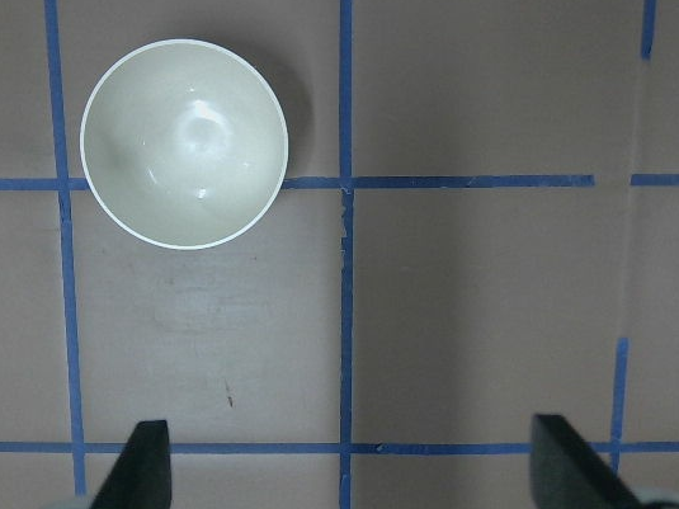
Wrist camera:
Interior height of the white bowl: 0.07 m
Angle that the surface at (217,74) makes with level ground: 62°
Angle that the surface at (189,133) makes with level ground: 6°
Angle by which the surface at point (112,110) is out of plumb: 19°
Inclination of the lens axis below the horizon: 78°
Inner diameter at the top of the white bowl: 0.14 m
